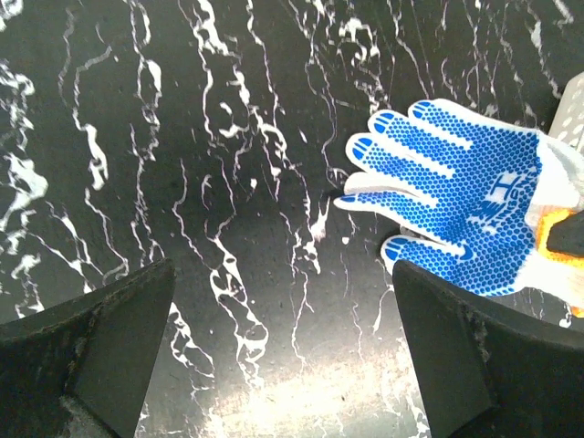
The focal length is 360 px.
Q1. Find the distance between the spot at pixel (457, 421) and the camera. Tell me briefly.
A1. Along the camera's viewing axis, the spot at pixel (457, 421) is 3.7 in out.

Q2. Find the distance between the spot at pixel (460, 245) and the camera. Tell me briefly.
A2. Along the camera's viewing axis, the spot at pixel (460, 245) is 10.0 in out.

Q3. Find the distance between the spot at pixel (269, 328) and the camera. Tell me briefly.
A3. Along the camera's viewing axis, the spot at pixel (269, 328) is 11.3 in out.

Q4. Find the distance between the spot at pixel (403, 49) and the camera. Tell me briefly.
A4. Along the camera's viewing axis, the spot at pixel (403, 49) is 13.0 in out.

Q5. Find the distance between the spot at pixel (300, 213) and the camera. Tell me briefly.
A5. Along the camera's viewing axis, the spot at pixel (300, 213) is 11.8 in out.

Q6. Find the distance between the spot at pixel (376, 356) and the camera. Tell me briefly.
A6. Along the camera's viewing axis, the spot at pixel (376, 356) is 11.7 in out.

